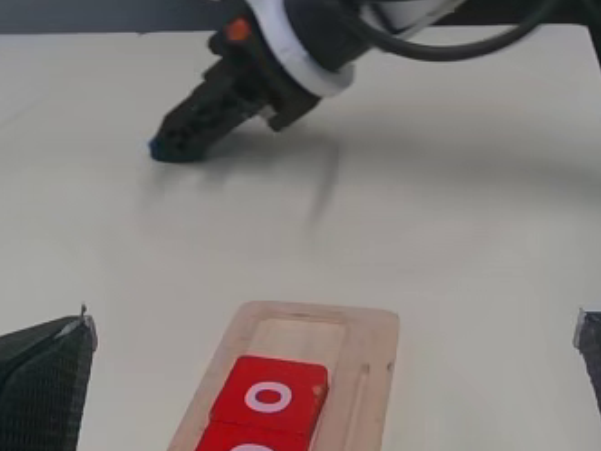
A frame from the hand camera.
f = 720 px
Q1. How big is the depth gap between the point at (353, 203) and the point at (194, 386) in mm? No need to be exact. Don't use digits.
A1. One hundred eighteen millimetres.

Q2. the depth at the point at (194, 185) in mm? No need to be exact. Don't use digits.
A2. Four hundred twelve millimetres.

Q3. Estimate how far from the lens the point at (4, 364) is. In mm, please. No need to be exact. Don't use digits.
A3. Seventy-six millimetres.

Q4. Tell me the depth offset from the point at (11, 339) to the point at (308, 176). In mm, please. No need to be exact. Don't use digits.
A4. Three hundred twenty-three millimetres.

Q5. Give me the range from the camera to the point at (232, 122). In mm, please. No need to be exact. Don't use digits.
A5. Four hundred nine millimetres.

